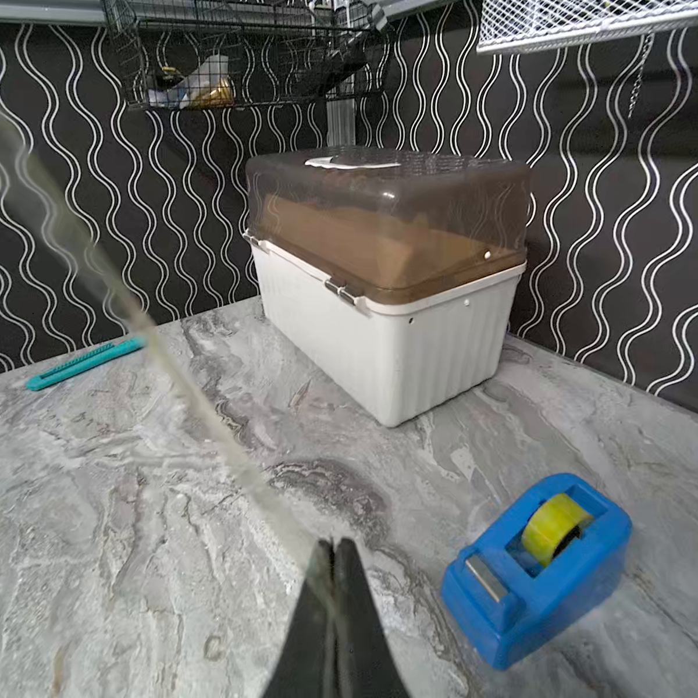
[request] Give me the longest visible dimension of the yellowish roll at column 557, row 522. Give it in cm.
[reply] 4cm or so.
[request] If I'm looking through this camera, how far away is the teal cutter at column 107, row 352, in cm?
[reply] About 54cm.
